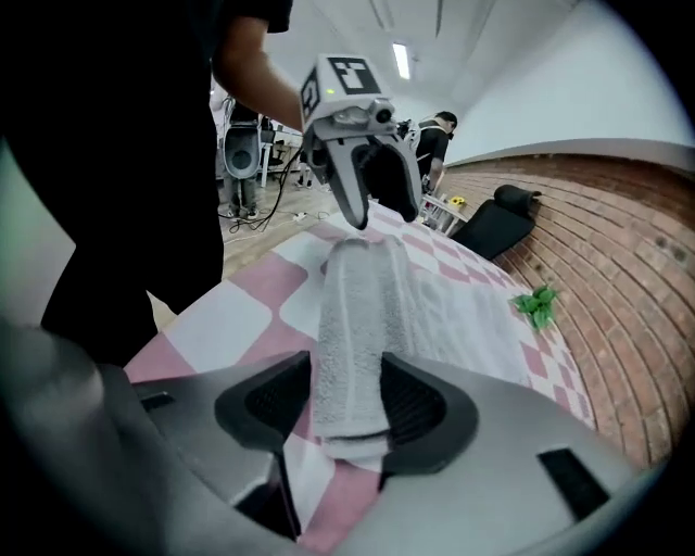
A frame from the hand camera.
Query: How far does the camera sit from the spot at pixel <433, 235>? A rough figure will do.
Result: 46 centimeters
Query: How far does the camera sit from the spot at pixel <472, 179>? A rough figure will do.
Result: 156 centimeters
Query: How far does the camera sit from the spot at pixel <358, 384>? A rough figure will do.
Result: 9 centimeters
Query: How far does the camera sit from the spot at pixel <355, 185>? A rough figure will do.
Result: 14 centimeters
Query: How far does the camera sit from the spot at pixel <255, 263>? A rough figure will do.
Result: 16 centimeters
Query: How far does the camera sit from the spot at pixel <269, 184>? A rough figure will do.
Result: 272 centimeters
